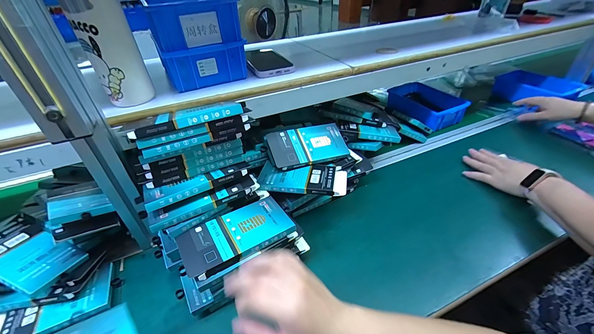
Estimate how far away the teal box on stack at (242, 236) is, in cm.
38.2
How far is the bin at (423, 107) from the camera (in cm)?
81.1
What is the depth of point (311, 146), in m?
0.508
